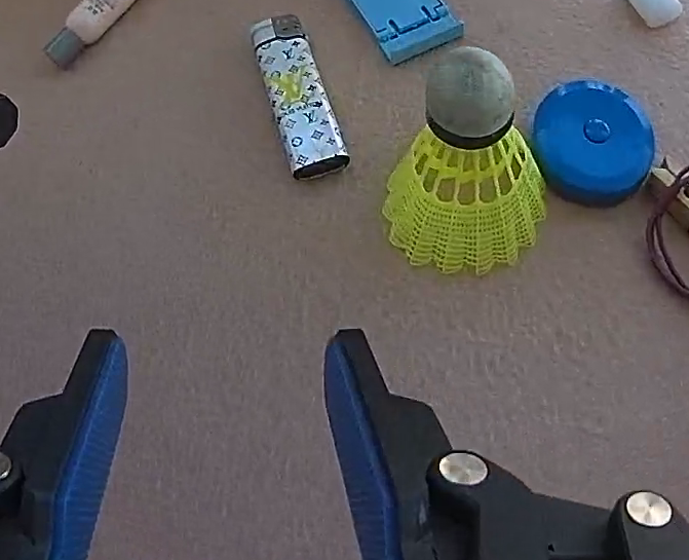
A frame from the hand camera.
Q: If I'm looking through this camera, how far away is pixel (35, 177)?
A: 26.6 centimetres
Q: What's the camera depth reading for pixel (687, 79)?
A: 23.7 centimetres
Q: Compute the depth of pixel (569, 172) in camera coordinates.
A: 21.8 centimetres
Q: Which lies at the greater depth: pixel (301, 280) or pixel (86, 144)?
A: Pixel (86, 144)
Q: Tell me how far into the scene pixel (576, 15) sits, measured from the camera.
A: 25.5 centimetres
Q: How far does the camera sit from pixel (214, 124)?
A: 26.1 centimetres
